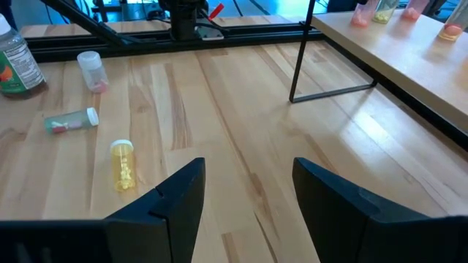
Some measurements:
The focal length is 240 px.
Suppose the left side of the image were blacked out. Would the yellow vial be hidden? -> Yes
Would the yellow vial sit on the right once the photo is rotated through 180 degrees? -> Yes
